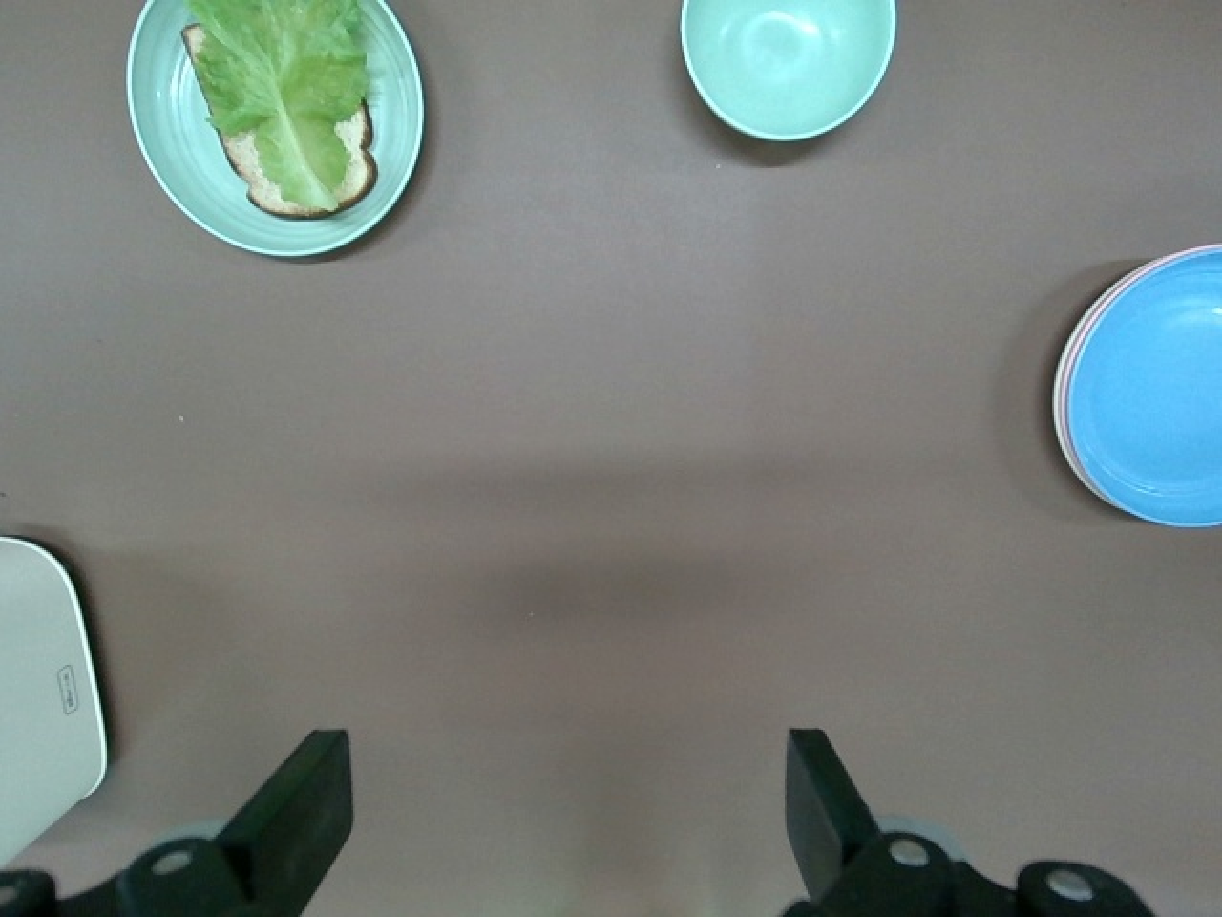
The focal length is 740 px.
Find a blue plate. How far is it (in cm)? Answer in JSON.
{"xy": [1142, 396], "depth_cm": 54.2}
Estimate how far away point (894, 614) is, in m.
0.589
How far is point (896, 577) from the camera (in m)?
0.583
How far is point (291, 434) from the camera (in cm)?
56.5
